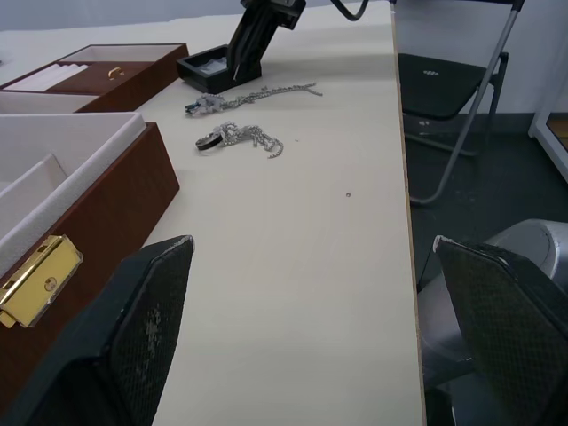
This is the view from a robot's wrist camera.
[INFO] true distance the point at (38,337) to the point at (319,146): 7.9 inches.
[INFO] true distance the point at (357,96) to the point at (59,214): 10.1 inches.
[INFO] true distance the point at (235,210) to the point at (249,103): 6.2 inches.
[INFO] the point at (235,210) observed depth: 8.5 inches.
[INFO] the point at (249,103)-the point at (319,252) closer to camera: The point at (319,252).
[INFO] the point at (357,96) depth estimate: 12.5 inches.
[INFO] the point at (38,337) camera distance: 5.2 inches.
[INFO] the point at (59,214) distance from lens: 5.8 inches.
